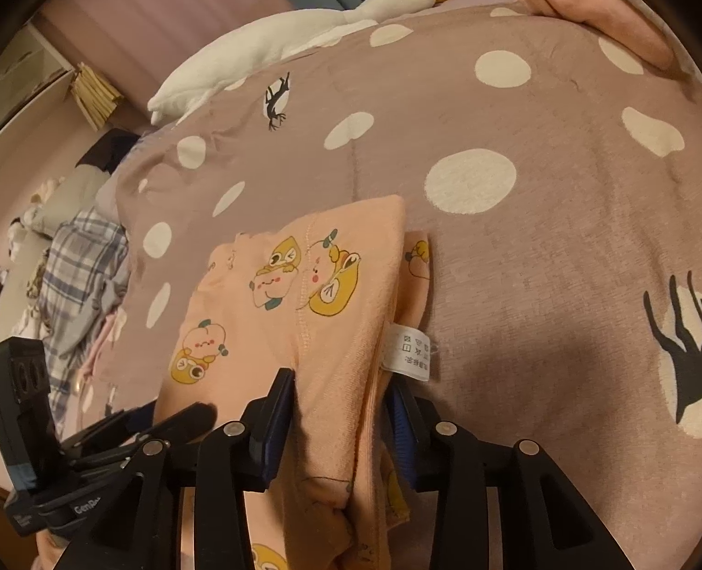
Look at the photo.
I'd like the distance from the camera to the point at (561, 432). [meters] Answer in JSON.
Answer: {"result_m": 0.072}
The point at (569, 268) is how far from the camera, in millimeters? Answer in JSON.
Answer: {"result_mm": 101}
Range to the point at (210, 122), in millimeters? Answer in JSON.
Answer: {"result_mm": 411}
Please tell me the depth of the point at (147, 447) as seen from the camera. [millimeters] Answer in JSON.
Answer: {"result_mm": 56}
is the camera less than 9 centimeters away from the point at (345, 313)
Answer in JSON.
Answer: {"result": false}
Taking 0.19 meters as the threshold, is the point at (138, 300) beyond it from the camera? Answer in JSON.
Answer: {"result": true}
